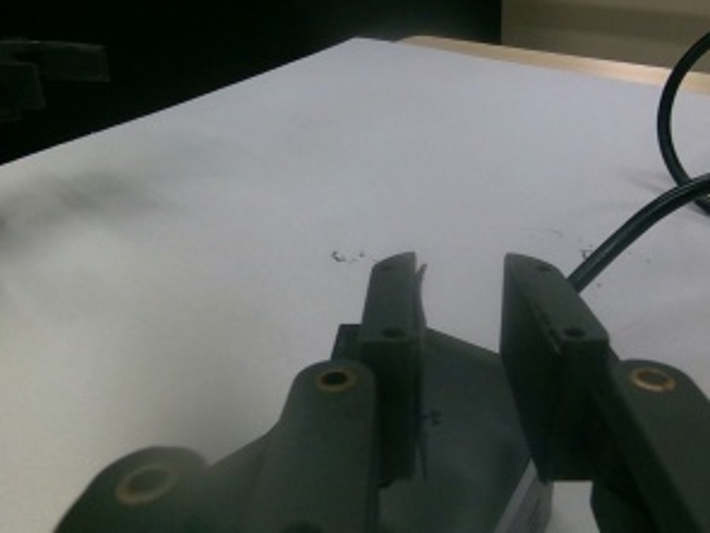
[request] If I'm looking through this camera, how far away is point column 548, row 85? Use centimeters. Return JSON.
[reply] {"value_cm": 43.2}
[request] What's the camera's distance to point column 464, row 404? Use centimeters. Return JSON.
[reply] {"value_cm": 12.6}
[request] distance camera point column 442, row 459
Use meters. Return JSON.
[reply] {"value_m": 0.116}
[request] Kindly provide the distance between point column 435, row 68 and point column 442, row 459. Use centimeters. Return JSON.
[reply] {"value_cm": 47.3}
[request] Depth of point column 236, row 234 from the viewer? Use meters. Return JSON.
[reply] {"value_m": 0.329}
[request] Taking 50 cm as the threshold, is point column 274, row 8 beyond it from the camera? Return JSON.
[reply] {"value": true}
